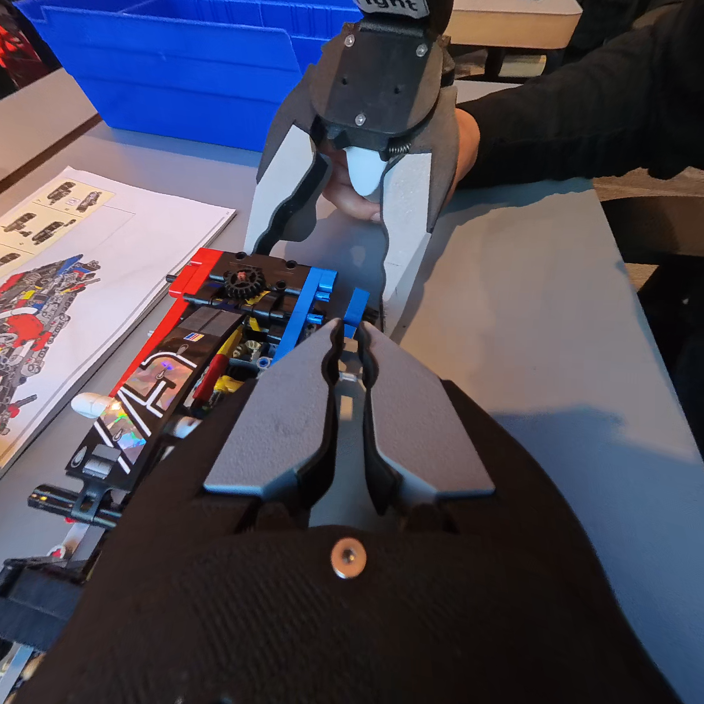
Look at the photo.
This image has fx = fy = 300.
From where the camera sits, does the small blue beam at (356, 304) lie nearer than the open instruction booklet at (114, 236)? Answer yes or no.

yes

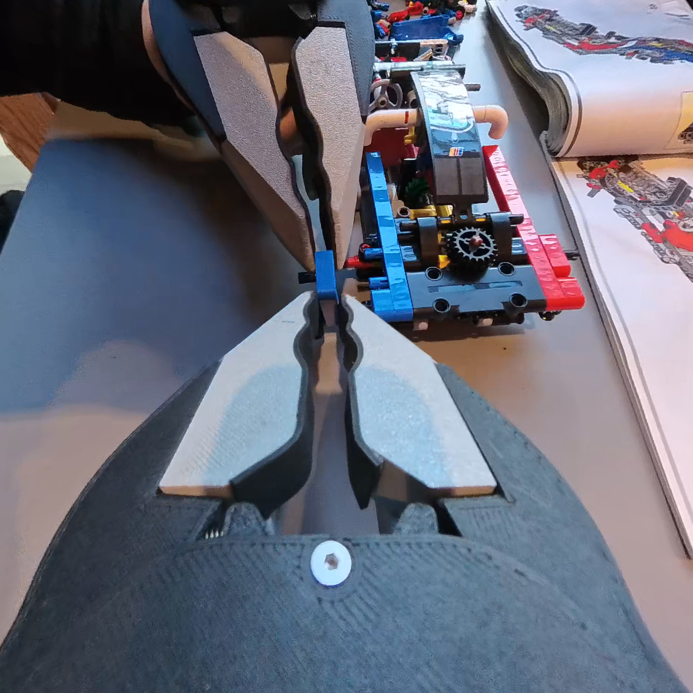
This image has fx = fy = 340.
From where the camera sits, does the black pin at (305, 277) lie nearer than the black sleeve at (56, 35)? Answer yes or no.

yes

